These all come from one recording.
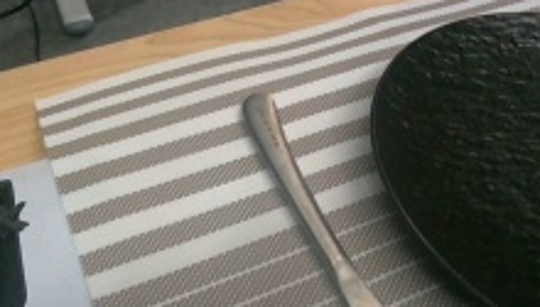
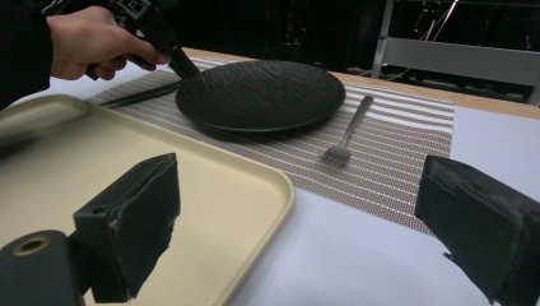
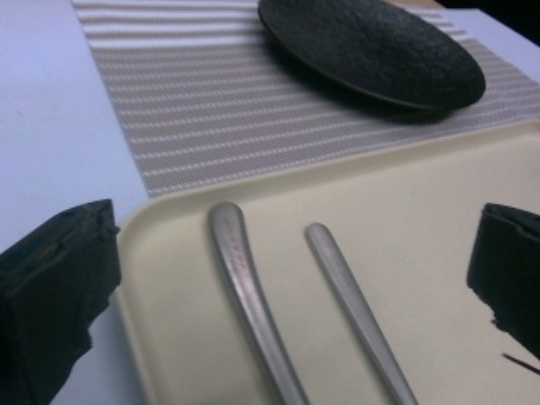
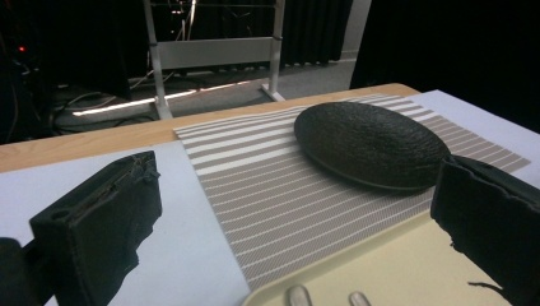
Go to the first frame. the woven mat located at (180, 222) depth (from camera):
236 mm
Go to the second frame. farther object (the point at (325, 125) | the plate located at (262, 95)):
the plate located at (262, 95)
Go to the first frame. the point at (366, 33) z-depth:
347 mm
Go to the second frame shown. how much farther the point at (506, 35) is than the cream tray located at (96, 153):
1198 mm
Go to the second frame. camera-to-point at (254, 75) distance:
408 mm
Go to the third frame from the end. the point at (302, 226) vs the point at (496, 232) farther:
the point at (302, 226)
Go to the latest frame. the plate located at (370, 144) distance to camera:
389 mm
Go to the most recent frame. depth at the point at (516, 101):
931 mm
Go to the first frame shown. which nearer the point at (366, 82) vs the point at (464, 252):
the point at (464, 252)
